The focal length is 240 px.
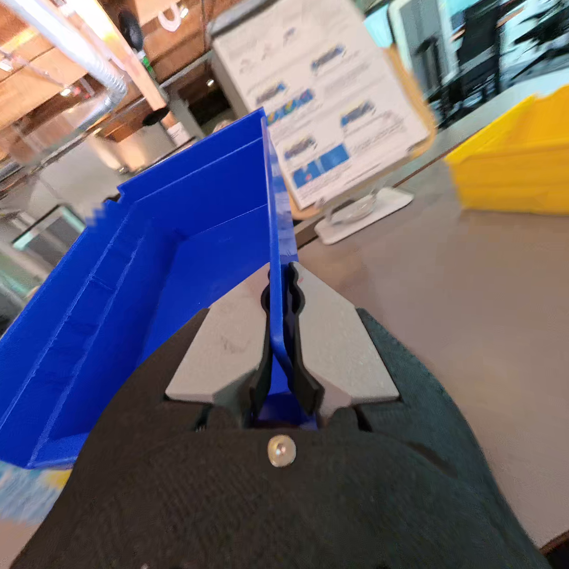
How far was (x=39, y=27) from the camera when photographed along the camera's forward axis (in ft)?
6.943

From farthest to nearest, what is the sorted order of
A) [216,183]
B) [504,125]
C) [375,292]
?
[504,125] > [375,292] > [216,183]

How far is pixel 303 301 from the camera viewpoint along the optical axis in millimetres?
100

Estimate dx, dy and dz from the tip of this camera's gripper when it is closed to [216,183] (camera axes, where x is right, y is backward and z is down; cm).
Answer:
(-8.9, -16.1, -11.8)

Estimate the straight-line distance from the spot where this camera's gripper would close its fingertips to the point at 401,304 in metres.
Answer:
0.262

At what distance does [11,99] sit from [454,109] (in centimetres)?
618.5

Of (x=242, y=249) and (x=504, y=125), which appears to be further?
(x=504, y=125)

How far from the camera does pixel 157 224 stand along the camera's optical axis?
339 millimetres

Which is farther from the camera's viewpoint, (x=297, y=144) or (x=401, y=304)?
(x=297, y=144)

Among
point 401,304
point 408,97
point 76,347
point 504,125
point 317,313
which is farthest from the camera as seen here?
point 408,97

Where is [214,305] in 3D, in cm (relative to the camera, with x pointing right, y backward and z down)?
(-2.9, -9.8, 0.9)

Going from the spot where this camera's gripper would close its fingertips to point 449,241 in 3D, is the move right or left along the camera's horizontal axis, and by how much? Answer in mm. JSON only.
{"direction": "right", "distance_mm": 273}

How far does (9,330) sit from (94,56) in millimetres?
4345

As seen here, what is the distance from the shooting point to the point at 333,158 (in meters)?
0.494

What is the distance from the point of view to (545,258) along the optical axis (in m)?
0.292

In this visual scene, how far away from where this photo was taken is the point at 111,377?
0.720 ft

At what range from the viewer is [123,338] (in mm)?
241

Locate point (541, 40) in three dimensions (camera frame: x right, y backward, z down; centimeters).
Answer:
(274.3, -254.4, -260.4)

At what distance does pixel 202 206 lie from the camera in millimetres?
333

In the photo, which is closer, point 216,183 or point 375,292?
point 216,183

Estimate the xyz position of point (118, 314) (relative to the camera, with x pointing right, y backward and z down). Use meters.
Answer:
(-0.170, -0.245, 0.031)

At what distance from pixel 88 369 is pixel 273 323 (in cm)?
20.7

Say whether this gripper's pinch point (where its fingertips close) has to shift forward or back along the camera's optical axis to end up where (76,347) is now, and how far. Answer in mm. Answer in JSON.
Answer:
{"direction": "forward", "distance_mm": 52}

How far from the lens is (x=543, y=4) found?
2.741m

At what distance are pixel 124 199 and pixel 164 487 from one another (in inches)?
13.95

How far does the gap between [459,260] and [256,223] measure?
304 mm

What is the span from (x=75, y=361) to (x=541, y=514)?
1.187ft
